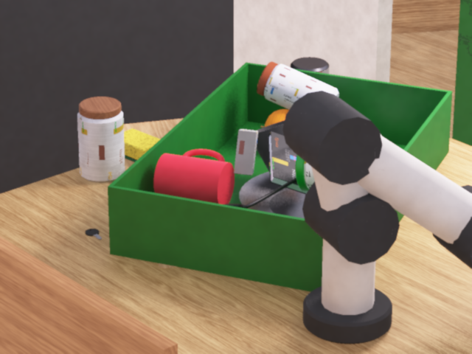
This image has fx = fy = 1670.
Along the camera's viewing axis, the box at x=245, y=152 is 2.75 metres out.
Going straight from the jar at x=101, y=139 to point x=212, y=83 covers 0.70 metres.
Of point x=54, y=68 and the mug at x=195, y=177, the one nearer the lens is the mug at x=195, y=177.
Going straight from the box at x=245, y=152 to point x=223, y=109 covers 0.32 metres.
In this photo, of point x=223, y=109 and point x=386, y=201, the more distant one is point x=223, y=109.
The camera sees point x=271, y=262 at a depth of 2.58 metres.
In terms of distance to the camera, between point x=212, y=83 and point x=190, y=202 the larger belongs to point x=212, y=83.
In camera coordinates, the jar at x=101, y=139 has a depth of 2.90 metres.
